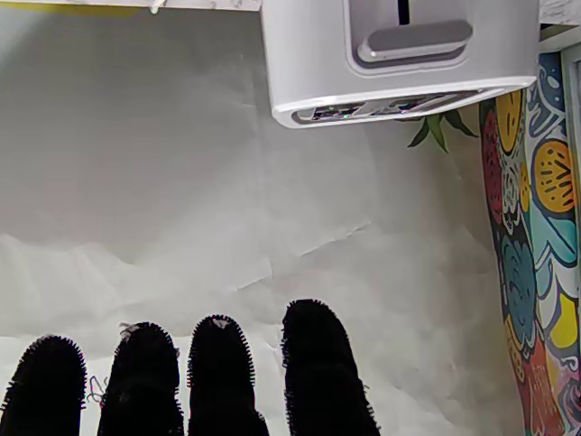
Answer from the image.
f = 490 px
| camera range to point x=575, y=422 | 137 cm |
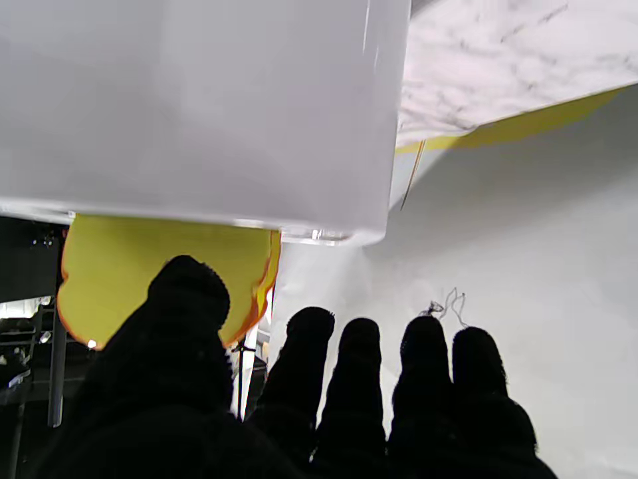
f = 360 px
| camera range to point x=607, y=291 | 44 cm |
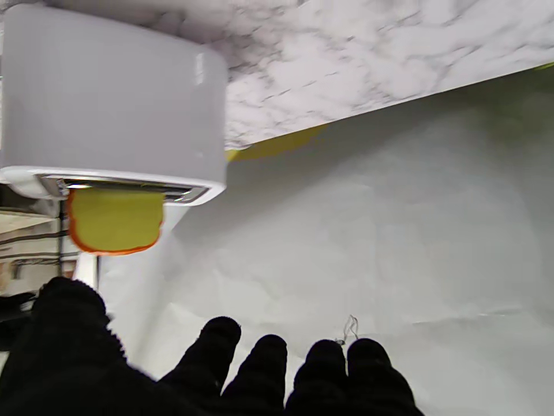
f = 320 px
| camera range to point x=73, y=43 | 27 cm |
